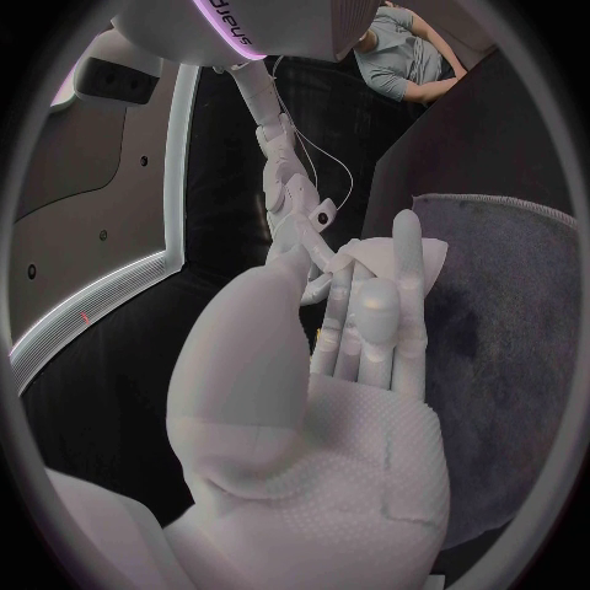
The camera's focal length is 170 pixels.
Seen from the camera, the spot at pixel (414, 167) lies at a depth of 22.9 cm.
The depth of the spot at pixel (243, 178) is 108.8 cm.
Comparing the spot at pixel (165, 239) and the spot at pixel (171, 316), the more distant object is the spot at pixel (165, 239).
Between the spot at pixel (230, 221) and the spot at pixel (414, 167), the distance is 124.0 cm.
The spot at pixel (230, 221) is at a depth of 119.2 cm.
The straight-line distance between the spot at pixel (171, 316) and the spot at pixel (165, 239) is 56.6 cm.
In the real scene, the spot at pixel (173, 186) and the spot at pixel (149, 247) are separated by 45.2 cm, point to point.
